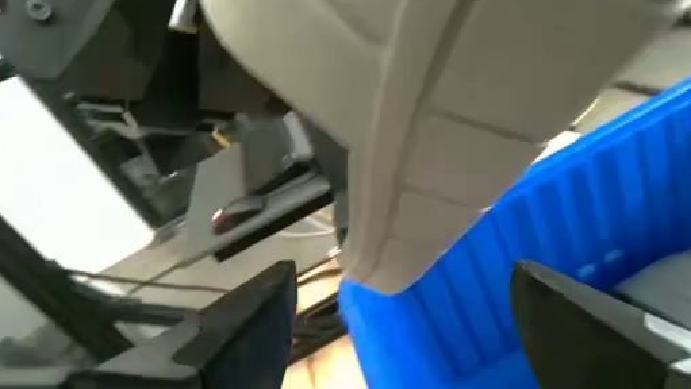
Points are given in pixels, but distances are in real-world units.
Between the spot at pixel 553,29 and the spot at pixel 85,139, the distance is 390.9 cm.
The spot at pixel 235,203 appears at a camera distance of 97.2 cm.
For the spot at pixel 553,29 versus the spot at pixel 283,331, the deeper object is the spot at pixel 283,331.
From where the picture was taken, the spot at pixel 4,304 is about 155.4 cm away.
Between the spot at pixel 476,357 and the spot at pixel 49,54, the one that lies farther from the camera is the spot at pixel 476,357.
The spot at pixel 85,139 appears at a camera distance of 340.8 cm.
